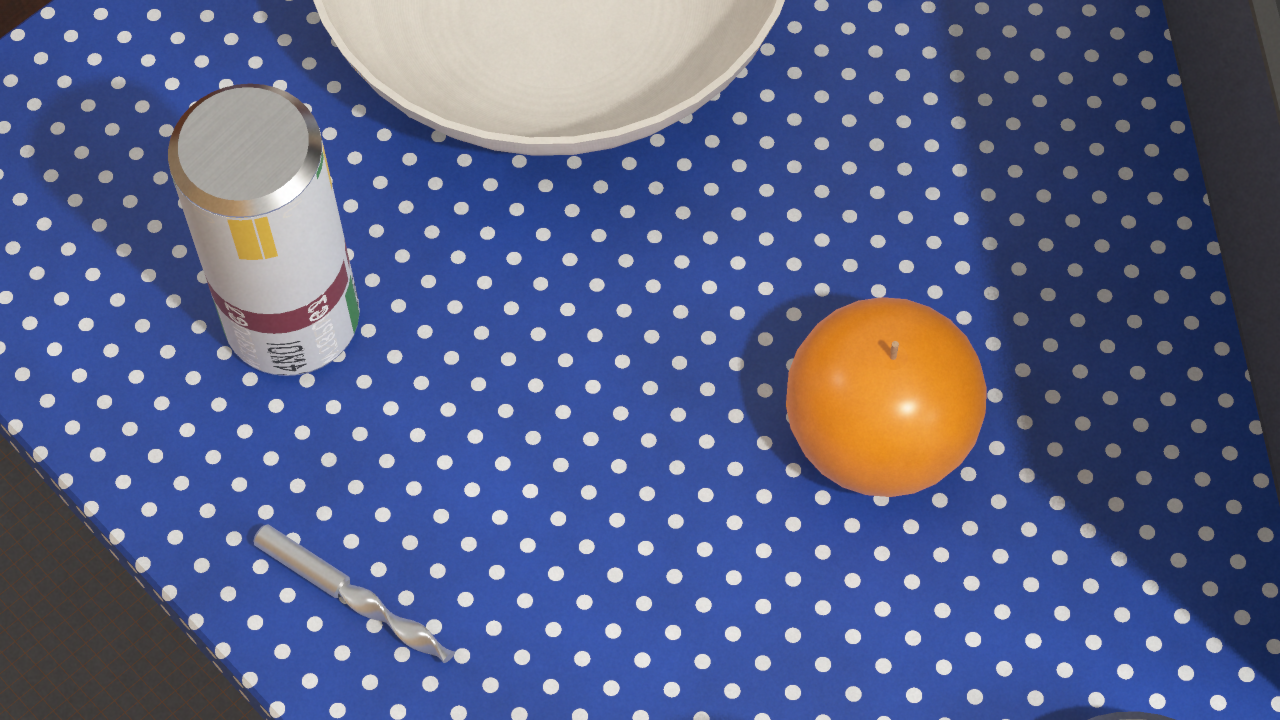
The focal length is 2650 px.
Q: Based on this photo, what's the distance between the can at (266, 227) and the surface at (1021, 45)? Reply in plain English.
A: My estimate is 342 mm.
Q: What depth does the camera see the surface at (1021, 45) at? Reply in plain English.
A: Estimated at 1081 mm.
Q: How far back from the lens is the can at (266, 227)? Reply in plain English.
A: 910 mm.
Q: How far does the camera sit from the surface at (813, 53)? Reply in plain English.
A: That's 1080 mm.
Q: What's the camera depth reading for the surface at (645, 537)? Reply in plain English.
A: It's roughly 988 mm from the lens.
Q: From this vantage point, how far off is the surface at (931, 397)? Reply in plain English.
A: The surface at (931, 397) sits about 942 mm away.
